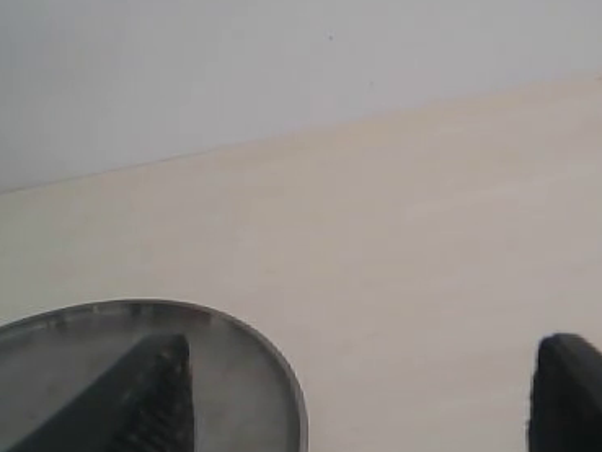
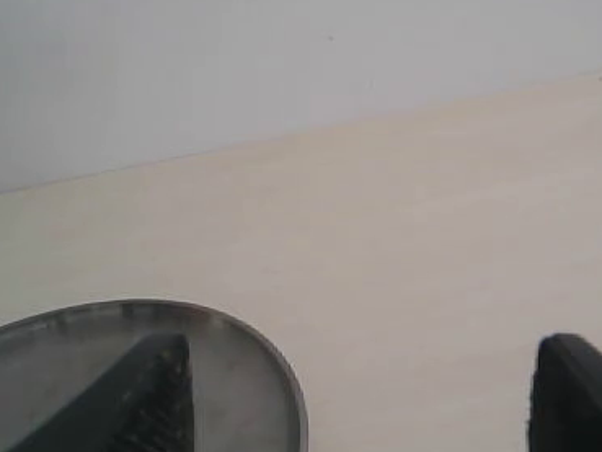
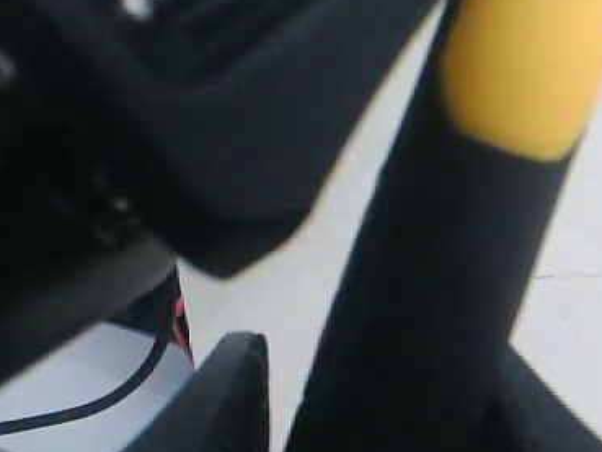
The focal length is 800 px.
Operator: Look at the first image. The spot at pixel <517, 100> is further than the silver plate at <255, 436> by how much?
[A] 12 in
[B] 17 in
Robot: [A]
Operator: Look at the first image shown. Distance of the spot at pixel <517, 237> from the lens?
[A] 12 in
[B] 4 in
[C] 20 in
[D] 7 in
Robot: [C]
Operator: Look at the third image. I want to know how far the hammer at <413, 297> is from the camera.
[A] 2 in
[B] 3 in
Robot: [B]
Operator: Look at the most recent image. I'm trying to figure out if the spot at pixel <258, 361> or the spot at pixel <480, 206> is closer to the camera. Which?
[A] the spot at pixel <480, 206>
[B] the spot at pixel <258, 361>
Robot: [A]
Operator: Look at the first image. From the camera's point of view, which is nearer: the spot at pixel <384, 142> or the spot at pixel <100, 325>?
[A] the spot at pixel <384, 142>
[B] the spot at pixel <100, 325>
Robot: [B]
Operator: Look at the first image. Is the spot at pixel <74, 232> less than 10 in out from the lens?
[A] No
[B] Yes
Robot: [A]
